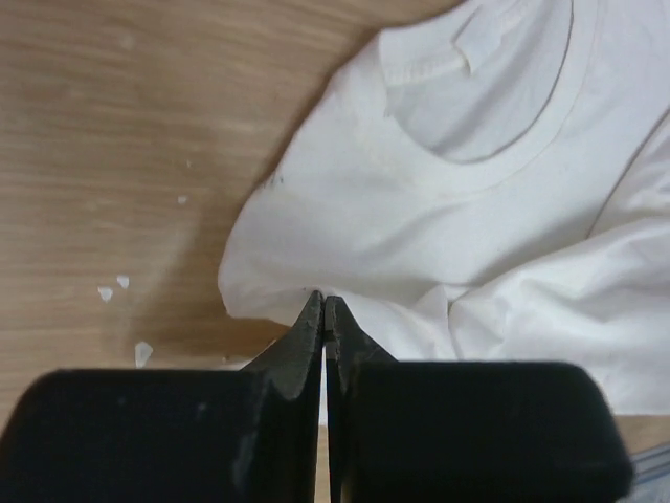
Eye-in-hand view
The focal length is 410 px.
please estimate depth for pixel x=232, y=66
192 millimetres
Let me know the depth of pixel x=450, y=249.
286 millimetres
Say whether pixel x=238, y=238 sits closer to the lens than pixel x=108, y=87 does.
no
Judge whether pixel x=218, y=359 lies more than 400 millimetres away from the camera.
no
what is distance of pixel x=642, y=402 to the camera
309 millimetres
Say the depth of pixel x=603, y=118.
303 millimetres
